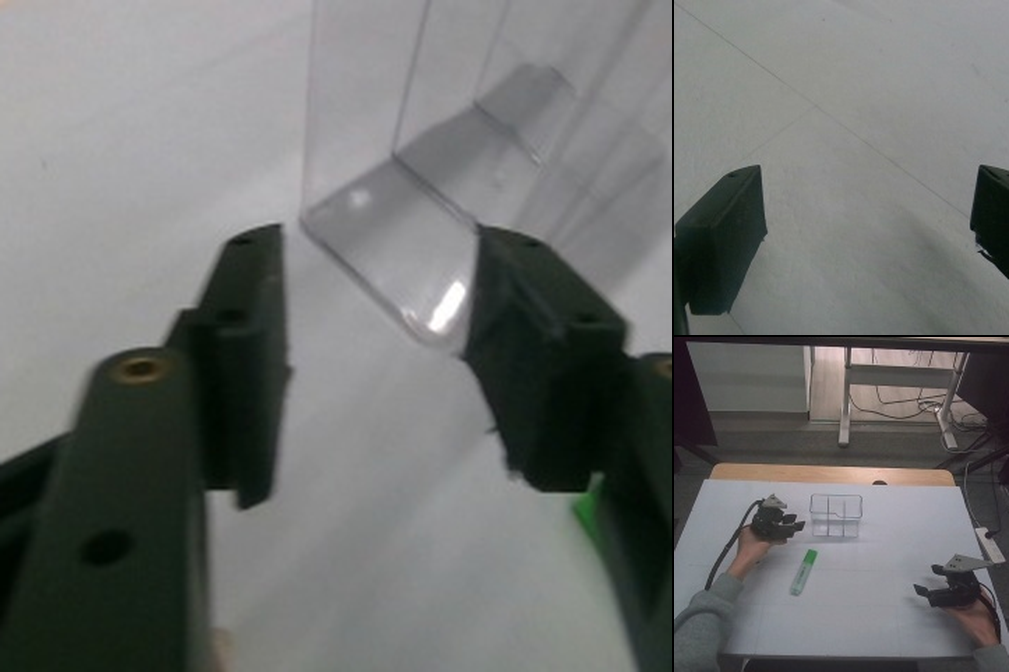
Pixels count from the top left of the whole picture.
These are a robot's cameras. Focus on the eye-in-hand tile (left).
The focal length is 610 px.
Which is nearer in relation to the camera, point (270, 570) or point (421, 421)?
point (270, 570)

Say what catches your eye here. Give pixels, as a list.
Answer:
- green highlighter (587,514)

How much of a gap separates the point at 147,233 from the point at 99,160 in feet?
0.108

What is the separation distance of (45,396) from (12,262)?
0.043 meters

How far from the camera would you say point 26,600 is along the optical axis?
50 millimetres

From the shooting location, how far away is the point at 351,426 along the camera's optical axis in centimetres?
15.0

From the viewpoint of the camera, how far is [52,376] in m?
0.149

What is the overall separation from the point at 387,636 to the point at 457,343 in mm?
75

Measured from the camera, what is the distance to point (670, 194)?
0.203 metres

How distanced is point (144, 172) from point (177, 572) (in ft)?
0.515

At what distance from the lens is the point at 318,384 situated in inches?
6.12

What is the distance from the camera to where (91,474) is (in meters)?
0.063

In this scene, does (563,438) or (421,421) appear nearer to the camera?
(563,438)

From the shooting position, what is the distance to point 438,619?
13.0cm

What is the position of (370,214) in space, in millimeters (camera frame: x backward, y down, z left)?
(-183, -37, -11)

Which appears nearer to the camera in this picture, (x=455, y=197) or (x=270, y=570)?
(x=270, y=570)

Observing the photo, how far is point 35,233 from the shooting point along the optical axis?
17.0 centimetres

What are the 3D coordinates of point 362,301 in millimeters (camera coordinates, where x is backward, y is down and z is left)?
(-169, -10, -7)
